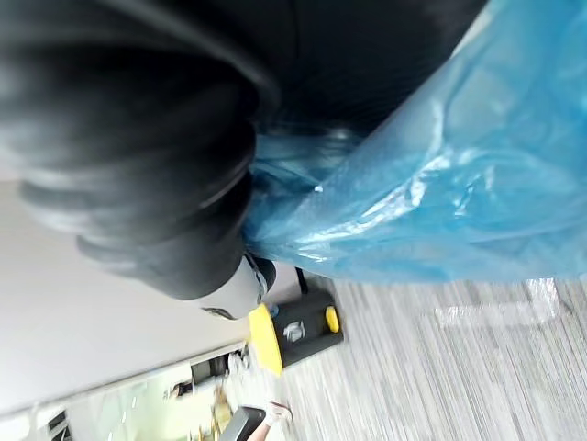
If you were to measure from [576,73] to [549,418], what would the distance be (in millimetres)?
974

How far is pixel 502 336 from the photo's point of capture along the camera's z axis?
74.4 cm

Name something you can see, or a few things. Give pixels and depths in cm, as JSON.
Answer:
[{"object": "blue bag", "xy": [439, 184], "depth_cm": 7.3}]

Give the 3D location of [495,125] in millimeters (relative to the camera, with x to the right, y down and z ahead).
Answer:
(49, -25, 64)

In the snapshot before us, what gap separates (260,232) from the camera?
0.10 metres

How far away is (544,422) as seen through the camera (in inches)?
26.60

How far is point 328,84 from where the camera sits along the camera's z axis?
8.1cm

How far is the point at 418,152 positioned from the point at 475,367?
1.03m

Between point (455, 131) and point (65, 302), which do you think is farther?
point (65, 302)

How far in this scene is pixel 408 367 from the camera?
1.13 metres

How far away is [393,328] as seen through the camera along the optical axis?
1170 mm

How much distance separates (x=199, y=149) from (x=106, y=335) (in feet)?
5.24

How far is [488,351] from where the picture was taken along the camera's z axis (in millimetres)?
789

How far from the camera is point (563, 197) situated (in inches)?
2.96

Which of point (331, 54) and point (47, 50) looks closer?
point (47, 50)

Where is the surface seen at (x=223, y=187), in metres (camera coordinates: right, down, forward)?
(-0.016, -0.011, 0.071)

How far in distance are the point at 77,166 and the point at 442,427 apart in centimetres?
134.8

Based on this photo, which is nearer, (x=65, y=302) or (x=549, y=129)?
(x=549, y=129)
